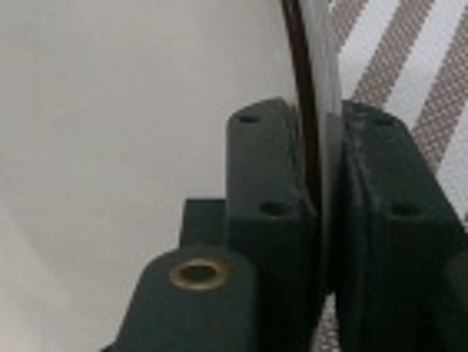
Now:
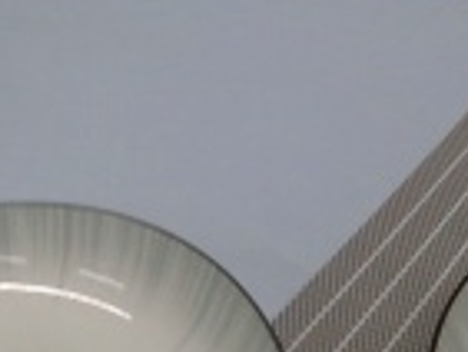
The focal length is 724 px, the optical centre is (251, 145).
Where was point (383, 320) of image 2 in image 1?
out of view
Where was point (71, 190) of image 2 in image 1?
out of view
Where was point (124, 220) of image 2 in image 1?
out of view
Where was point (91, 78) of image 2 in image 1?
out of view
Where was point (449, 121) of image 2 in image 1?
out of view
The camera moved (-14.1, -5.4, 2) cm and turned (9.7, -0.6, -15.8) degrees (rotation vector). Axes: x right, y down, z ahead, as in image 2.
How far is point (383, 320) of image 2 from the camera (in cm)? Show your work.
Match in image 1: out of view, so can't triangulate
Estimated depth ≈ 24.4 cm
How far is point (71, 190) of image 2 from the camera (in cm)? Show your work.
Match in image 1: out of view, so can't triangulate
Estimated depth ≈ 30.3 cm
